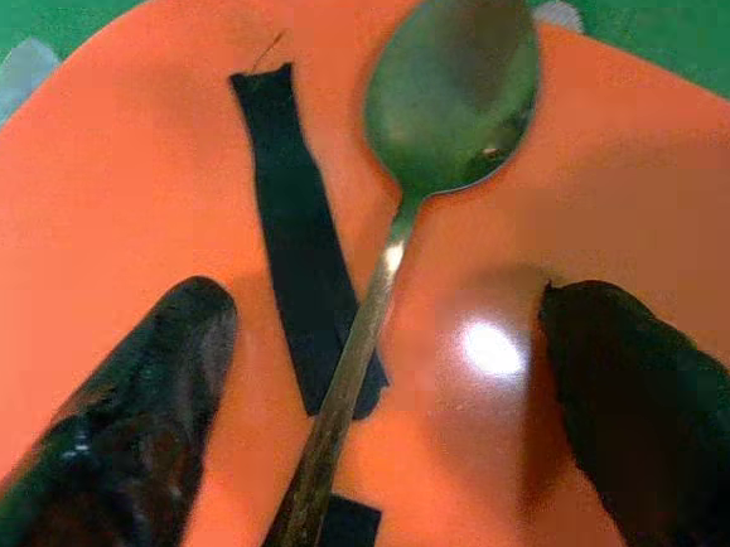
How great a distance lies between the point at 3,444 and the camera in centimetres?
9.9

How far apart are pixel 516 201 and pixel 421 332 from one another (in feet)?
0.115

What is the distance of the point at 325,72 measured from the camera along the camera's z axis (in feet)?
0.409

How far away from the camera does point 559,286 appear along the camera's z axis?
105mm

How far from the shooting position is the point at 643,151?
11.1cm

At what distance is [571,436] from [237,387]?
63 millimetres

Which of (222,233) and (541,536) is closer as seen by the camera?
(541,536)

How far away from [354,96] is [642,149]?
0.214 ft

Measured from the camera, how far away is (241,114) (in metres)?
0.124

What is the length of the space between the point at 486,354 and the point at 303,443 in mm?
40

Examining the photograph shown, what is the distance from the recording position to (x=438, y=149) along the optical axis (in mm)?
111

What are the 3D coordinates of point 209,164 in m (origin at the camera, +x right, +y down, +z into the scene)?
(-0.037, -0.026, 0.121)

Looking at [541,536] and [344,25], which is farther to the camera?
[344,25]

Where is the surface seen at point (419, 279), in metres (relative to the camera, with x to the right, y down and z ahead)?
(0.011, 0.001, 0.107)

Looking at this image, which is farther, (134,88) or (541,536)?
(134,88)

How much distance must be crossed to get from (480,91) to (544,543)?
0.294 feet

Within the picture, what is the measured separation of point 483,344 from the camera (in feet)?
0.338

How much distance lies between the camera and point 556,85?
0.116 metres

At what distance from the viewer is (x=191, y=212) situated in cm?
11.7

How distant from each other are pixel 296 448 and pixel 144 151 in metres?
0.078

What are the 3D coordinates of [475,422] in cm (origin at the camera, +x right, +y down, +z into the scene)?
(2.1, 2.8, 9.8)
